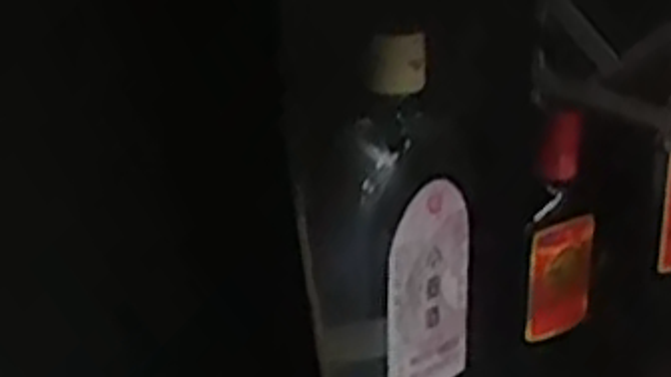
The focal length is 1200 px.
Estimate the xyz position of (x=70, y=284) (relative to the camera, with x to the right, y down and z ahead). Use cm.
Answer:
(-15.6, 5.7, 71.4)

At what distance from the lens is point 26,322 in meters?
0.740

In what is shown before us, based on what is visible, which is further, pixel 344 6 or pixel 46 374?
pixel 46 374

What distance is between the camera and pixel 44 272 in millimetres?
724

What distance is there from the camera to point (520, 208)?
66.2 cm

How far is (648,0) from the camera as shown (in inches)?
12.80

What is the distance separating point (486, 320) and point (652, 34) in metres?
0.368

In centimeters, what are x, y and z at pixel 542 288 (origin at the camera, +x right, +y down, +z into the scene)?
(11.8, 5.7, 68.1)

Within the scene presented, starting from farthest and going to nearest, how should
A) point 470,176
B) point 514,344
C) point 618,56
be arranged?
point 514,344 → point 470,176 → point 618,56

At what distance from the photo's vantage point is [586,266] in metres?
0.700

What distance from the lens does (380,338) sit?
0.594m

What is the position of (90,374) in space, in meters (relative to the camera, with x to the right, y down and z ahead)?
(-0.148, 0.113, 0.732)

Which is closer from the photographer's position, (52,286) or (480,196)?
(480,196)

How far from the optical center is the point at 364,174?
1.939 feet

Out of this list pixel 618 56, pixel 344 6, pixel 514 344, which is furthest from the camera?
pixel 514 344

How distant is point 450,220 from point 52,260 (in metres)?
0.262

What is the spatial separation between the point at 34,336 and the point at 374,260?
25.2 centimetres

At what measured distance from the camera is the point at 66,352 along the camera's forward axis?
0.736m

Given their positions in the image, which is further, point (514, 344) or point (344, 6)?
point (514, 344)

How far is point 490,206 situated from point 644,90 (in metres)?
0.320

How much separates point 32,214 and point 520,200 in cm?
28.6

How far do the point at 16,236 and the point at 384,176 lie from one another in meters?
0.252

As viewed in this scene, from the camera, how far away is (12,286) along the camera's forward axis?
736mm
